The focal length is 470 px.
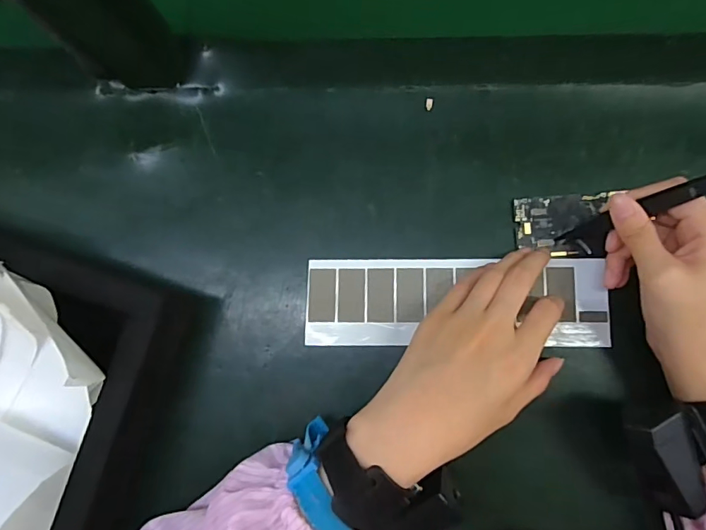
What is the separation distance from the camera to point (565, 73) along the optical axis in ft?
1.158

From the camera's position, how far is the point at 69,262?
333 mm

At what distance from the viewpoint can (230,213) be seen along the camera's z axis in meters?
0.372

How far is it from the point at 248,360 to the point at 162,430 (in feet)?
0.268

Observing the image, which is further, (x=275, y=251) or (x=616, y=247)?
(x=275, y=251)

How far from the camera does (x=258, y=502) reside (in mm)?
280

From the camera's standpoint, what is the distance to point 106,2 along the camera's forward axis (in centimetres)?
31.6

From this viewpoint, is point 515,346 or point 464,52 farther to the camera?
point 464,52

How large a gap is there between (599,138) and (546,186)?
0.056 m

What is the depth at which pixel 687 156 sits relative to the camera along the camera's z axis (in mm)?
333

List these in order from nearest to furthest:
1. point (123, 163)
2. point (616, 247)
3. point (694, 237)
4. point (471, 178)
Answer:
point (694, 237) → point (616, 247) → point (471, 178) → point (123, 163)

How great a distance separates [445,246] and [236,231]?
0.161 m

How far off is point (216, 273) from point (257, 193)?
69 millimetres

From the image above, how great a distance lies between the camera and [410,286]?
0.346 meters

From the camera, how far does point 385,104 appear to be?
0.366 meters

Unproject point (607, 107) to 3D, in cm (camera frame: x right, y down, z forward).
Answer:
(19.3, -12.0, 34.3)

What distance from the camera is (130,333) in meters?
0.317

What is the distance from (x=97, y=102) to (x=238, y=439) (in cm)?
29.2

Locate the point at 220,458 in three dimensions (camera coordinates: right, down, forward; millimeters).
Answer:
(-97, 143, 353)

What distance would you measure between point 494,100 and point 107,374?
0.337 metres

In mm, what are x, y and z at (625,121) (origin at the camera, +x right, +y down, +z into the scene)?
(206, -108, 341)

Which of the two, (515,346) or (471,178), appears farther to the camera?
(471,178)

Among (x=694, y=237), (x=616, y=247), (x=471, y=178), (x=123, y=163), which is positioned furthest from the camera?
(x=123, y=163)
